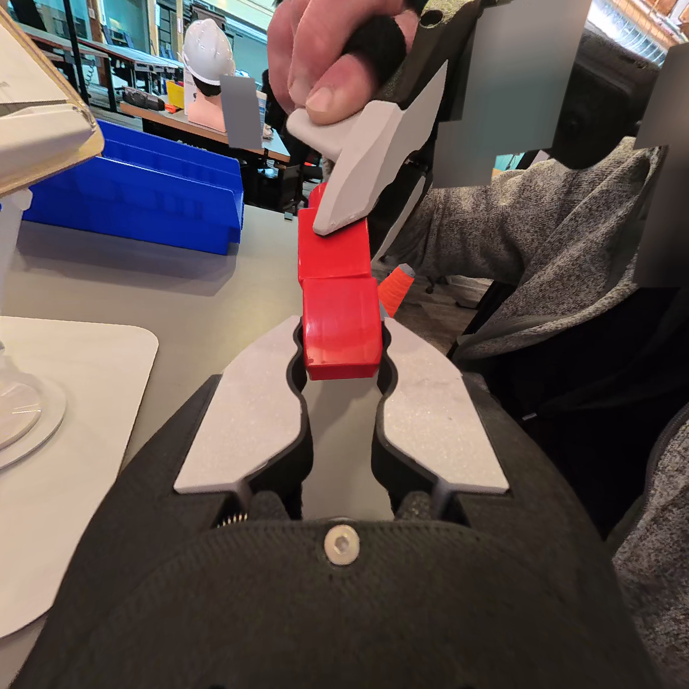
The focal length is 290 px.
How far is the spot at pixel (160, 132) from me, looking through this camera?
I'd say 144.3 cm.

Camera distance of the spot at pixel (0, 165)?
11.9 cm, roughly.

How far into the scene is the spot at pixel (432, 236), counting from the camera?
It's roughly 38.4 cm from the lens.

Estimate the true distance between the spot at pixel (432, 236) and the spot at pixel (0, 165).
I get 37.6 cm.

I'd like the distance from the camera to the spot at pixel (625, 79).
Close to 13.0 cm.

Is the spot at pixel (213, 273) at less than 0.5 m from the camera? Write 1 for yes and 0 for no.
1

